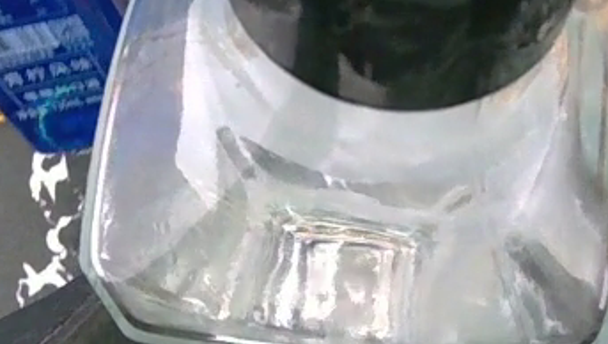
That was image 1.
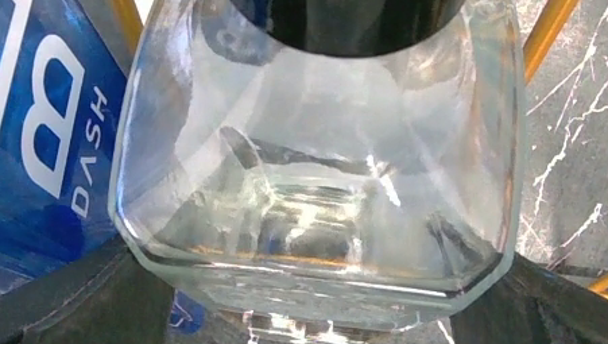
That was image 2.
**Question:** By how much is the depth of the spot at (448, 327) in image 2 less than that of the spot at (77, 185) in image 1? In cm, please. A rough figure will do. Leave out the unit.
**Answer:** 5

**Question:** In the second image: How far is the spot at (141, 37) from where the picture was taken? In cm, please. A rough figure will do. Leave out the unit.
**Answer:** 10

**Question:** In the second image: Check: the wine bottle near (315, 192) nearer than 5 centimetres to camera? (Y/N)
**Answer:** N

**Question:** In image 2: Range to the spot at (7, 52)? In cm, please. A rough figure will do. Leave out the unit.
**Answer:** 9

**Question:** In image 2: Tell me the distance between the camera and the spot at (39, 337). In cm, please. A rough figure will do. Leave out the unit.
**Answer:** 8

